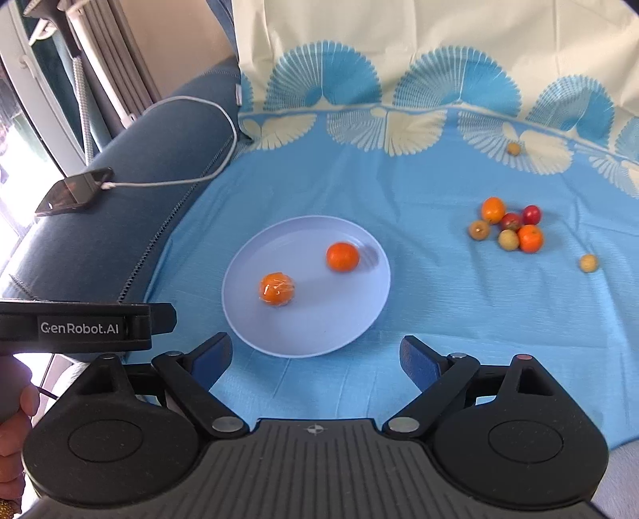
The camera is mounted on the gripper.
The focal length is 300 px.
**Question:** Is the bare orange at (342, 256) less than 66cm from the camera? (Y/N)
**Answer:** Y.

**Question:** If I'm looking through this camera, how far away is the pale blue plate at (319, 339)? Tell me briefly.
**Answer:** About 30.6cm.

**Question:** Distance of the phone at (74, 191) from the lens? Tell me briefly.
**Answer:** That's 31.1cm.

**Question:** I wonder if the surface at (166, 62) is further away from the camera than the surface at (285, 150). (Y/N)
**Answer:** Y.

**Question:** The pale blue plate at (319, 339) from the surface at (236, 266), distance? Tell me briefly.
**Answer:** Approximately 14.2cm.

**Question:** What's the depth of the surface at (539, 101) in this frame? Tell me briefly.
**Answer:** Roughly 38.6cm.

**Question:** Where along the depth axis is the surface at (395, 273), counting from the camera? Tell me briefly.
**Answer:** Looks like 34.4cm.

